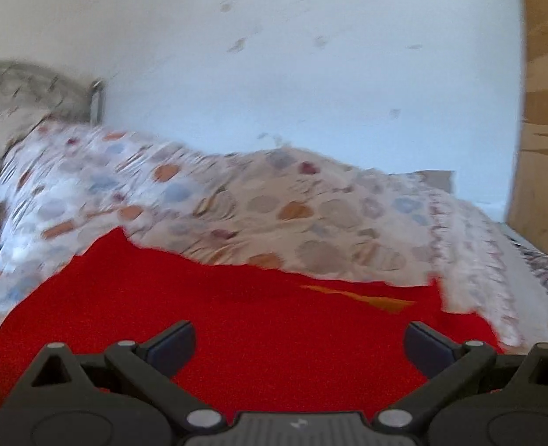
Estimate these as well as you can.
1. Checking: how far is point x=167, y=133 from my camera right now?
Maybe 1.6 m.
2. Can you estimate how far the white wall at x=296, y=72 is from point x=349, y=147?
Looks like 0.4 m.
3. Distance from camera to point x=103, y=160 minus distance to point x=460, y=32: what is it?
Estimated -0.4 m.
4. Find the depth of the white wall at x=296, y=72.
I'd estimate 1.4 m.
